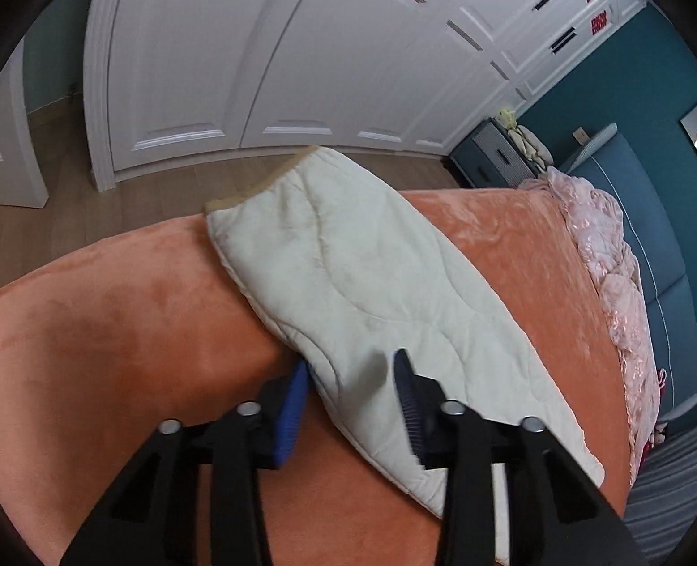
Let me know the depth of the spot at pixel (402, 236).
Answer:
Somewhere near 167 millimeters.
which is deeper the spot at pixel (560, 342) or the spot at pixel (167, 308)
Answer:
I think the spot at pixel (560, 342).
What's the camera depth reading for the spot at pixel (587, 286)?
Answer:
About 650 millimeters.
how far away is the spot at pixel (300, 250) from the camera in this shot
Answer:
That's 133 millimeters.
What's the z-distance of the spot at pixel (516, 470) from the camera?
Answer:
About 52 millimeters.
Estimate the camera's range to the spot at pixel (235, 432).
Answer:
That's 63 millimeters.
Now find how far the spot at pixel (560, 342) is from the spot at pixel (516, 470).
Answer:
Roughly 393 millimeters in a straight line.
